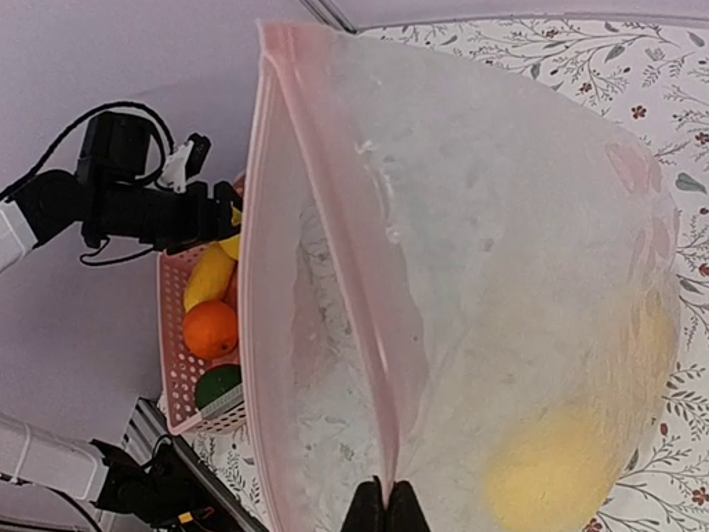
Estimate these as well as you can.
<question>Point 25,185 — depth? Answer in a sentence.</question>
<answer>Point 25,185 has a depth from the camera of 35.4 cm.</answer>
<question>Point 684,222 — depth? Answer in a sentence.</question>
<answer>Point 684,222 has a depth from the camera of 33.5 cm.</answer>
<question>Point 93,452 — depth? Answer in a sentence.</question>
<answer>Point 93,452 has a depth from the camera of 43.2 cm.</answer>
